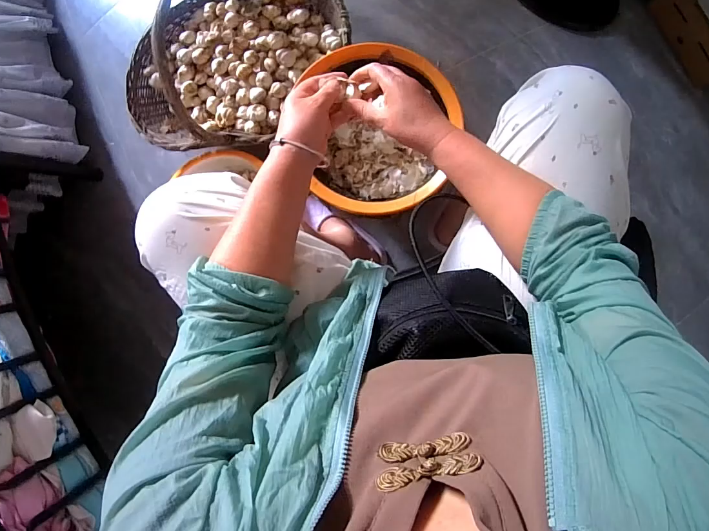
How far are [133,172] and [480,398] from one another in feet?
3.285

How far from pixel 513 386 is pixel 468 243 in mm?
244

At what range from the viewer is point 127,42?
875mm

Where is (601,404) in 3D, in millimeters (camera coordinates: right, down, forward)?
(141, 74, 182)

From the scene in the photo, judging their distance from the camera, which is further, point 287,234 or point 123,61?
point 123,61

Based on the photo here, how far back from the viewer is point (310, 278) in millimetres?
457

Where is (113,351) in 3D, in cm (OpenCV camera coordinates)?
(-64.9, 22.9, 91.4)

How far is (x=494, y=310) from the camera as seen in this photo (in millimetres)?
365

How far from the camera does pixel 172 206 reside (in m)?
0.419

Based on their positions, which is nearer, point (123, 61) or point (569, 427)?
point (569, 427)

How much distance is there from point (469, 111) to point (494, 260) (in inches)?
21.95

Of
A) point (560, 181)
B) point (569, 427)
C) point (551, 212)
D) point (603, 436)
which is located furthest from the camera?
point (560, 181)

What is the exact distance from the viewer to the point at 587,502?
14.3 cm

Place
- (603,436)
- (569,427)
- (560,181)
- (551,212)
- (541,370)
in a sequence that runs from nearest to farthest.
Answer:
(603,436) < (569,427) < (541,370) < (551,212) < (560,181)

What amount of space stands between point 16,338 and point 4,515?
0.298 meters

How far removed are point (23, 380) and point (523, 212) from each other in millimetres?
719

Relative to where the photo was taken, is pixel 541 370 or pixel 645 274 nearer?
pixel 541 370

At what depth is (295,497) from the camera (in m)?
0.193

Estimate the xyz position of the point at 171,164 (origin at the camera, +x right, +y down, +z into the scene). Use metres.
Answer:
(-0.463, -0.268, 0.922)

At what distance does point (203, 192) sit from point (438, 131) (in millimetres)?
276

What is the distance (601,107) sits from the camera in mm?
338

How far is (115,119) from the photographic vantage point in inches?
35.82

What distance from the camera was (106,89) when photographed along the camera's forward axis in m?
0.896
